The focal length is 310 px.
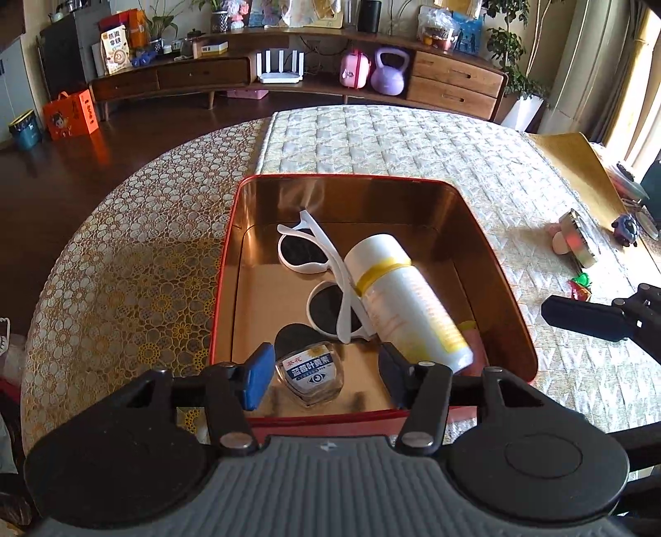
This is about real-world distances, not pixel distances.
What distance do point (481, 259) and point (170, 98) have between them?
2.203 metres

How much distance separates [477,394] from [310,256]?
0.177m

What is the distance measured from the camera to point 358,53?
1295mm

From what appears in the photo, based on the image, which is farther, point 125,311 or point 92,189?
point 92,189

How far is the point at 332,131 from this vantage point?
0.414 meters

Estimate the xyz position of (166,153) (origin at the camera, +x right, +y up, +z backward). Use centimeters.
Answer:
(-22.8, 17.3, -37.4)

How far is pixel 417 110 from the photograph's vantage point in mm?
506

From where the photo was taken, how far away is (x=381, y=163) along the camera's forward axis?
37.0 centimetres

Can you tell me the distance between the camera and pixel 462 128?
48.6 cm

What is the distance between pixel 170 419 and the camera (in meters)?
0.063

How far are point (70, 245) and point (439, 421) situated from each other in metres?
0.381

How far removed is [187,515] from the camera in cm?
3.6

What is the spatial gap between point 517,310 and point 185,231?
29.2 cm

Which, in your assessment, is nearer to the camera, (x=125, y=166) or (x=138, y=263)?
(x=138, y=263)

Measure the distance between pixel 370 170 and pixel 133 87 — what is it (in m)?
1.900

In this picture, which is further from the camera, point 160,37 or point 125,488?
point 160,37

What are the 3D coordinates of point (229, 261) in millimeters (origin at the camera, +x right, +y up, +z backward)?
(-63, 9, -193)

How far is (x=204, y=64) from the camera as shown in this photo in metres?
1.300

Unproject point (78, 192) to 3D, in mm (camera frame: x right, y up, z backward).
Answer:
(-1188, 399, -1087)

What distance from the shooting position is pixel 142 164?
1215 millimetres

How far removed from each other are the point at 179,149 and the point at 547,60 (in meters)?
1.995

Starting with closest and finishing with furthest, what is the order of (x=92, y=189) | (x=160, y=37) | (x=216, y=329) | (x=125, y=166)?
(x=216, y=329) < (x=92, y=189) < (x=125, y=166) < (x=160, y=37)

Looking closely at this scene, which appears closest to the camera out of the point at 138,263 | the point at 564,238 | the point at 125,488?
the point at 125,488
